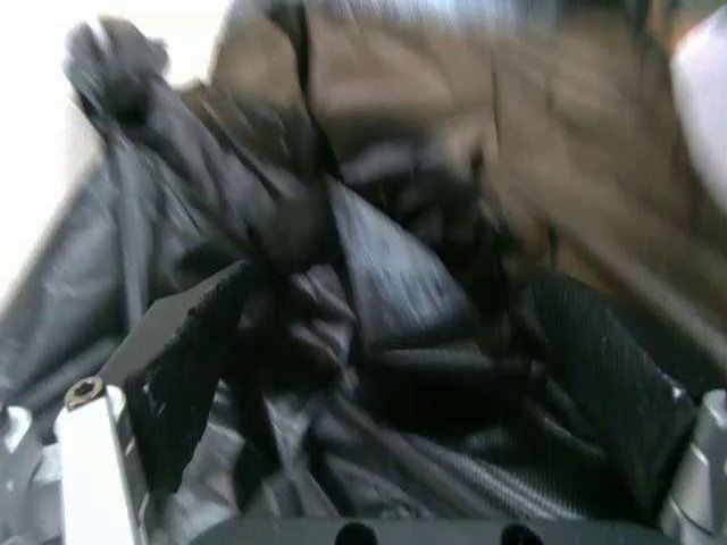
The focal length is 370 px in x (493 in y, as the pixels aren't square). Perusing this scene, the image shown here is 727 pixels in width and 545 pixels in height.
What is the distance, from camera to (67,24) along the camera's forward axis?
10.25 inches

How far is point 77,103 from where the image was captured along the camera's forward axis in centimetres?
25.6

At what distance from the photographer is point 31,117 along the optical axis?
0.780 feet

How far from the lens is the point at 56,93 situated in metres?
0.249

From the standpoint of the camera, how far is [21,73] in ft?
0.785

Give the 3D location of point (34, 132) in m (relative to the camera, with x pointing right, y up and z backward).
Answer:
(-0.213, 0.070, -0.237)

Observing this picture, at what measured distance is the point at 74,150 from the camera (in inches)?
9.79

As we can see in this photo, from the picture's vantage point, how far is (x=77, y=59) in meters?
0.253

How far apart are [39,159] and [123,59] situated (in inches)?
2.94

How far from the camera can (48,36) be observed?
25.3 centimetres

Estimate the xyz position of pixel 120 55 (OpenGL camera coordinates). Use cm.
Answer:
(-17.1, 11.8, -26.0)

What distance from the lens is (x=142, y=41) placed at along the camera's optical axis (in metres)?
0.274

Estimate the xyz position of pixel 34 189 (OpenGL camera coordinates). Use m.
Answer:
(-0.207, 0.041, -0.231)
